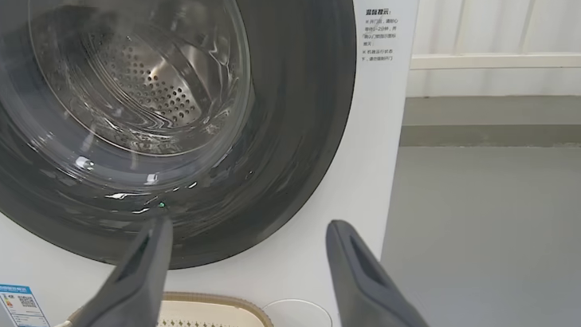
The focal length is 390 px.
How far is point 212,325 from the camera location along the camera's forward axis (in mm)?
538

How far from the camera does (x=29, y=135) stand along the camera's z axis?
420mm

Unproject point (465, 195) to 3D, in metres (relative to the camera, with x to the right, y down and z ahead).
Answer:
(0.403, 0.073, 0.986)

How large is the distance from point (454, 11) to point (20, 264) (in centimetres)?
120.4

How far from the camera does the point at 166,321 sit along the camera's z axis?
53.5cm

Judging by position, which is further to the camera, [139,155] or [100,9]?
[139,155]

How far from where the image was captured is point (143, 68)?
42.6 centimetres

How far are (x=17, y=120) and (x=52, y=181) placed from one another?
79mm

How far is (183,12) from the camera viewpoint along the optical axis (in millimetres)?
386

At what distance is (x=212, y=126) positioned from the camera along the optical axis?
17.45 inches

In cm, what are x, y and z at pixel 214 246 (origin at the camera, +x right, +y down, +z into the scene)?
(-8.5, 9.3, 43.8)

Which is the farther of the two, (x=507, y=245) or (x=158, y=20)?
(x=507, y=245)

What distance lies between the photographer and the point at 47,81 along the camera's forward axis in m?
0.422

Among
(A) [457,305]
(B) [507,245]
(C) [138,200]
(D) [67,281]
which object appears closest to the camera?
(C) [138,200]

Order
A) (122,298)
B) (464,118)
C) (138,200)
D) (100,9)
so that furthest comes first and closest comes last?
(464,118)
(138,200)
(100,9)
(122,298)

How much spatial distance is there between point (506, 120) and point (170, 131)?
1.070 metres

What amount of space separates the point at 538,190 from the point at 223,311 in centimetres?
82.9

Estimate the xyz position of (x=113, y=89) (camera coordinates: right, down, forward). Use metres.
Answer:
(-0.206, -0.086, 0.439)

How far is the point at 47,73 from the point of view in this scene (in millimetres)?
419

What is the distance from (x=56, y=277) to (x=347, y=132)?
44.9 centimetres

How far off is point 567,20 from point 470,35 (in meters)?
0.249

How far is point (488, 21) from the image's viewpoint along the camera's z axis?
1182 mm

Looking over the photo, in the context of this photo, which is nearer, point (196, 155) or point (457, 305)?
point (196, 155)
